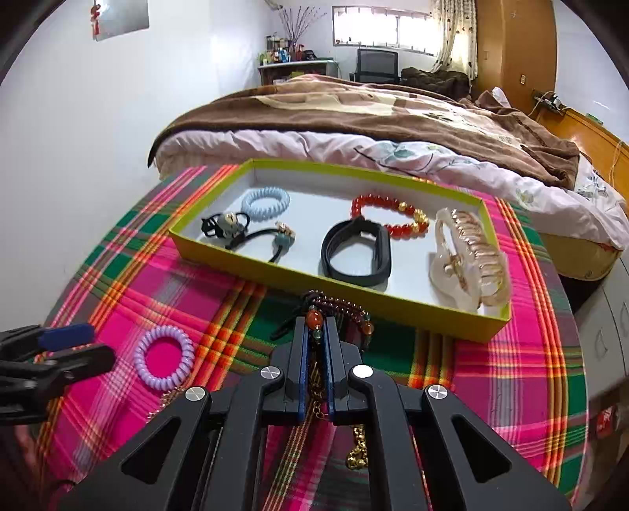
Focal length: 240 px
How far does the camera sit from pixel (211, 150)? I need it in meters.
0.596m.

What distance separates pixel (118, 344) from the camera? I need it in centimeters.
14.7cm.

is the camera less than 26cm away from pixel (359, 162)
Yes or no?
No.

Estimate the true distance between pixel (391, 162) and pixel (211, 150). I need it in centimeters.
48.9cm.

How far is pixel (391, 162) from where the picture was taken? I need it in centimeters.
49.6cm.

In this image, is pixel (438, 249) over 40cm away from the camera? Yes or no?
No.

